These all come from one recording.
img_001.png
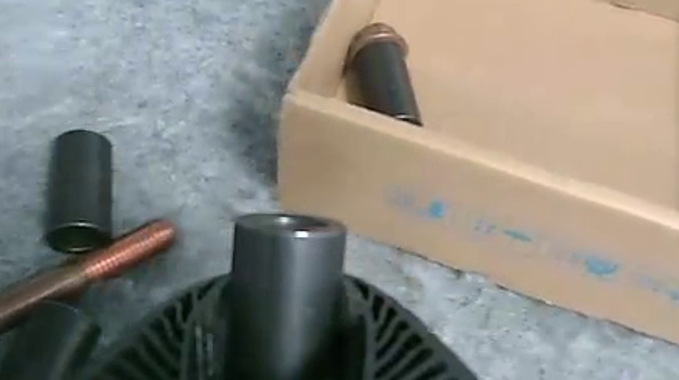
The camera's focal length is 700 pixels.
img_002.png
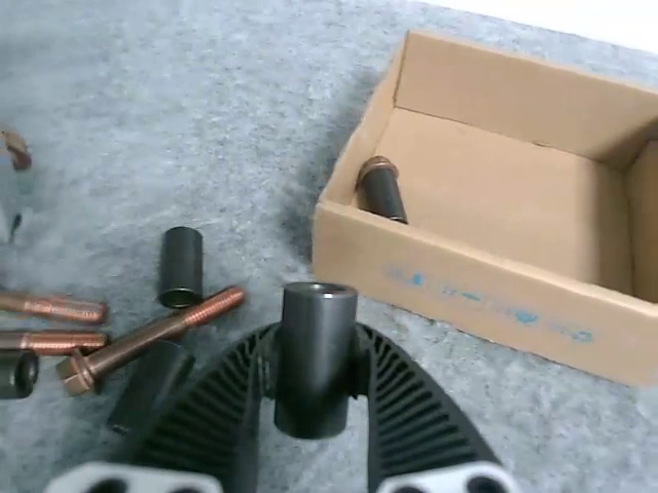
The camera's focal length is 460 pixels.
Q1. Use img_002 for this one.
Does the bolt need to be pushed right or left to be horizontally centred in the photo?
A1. right

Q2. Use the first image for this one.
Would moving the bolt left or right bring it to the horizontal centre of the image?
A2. right

